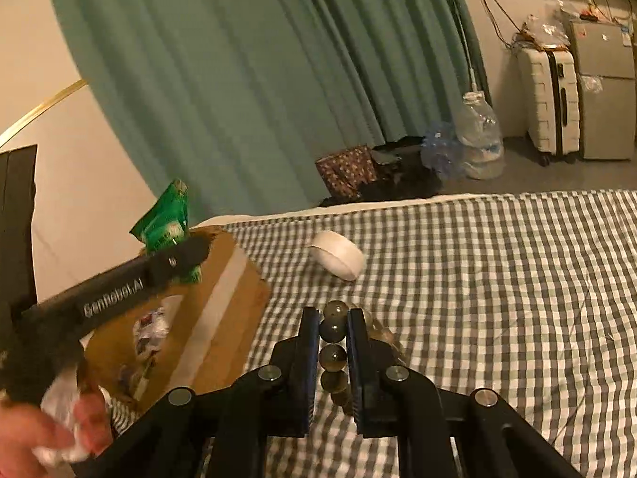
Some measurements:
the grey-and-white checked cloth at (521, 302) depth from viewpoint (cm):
28.7
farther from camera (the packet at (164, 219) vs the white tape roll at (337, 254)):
white tape roll
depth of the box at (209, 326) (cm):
31.1
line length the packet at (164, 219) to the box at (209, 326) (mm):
162
